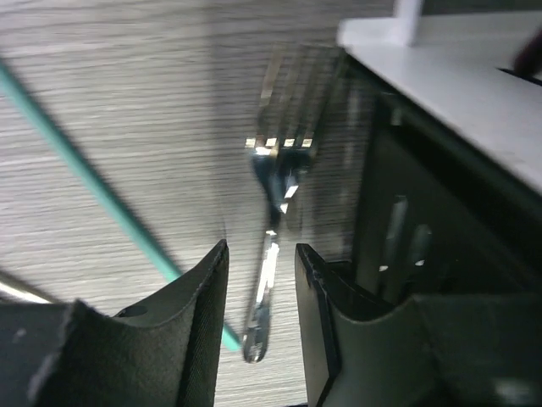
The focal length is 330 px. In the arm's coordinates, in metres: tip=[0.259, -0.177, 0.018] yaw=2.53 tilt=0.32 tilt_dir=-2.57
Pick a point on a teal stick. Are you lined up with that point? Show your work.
Teal stick: at (13, 89)
Going straight down, the gripper lands at: (262, 235)
Offset right in the picture: about -0.081 m
Offset up in the picture: about 0.069 m
Picture right, in the arm's axes = (cos(yaw), sin(yaw)) = (cos(2.53), sin(2.53)) = (-0.819, 0.574)
Picture up, in the arm's axes = (-sin(yaw), cos(yaw)) = (-0.574, -0.819)
Move = offset right * picture right + offset up * picture up = -0.081 * (-0.819, 0.574) + 0.069 * (-0.574, -0.819) = (0.027, -0.103) m
Target = tip + move = (0.259, -0.177) + (0.027, -0.103) = (0.286, -0.280) m
Length of the move = sqrt(0.027^2 + (-0.103)^2) = 0.106 m
Lined up (within 0.02 m)? 0.106 >= 0.02, so no
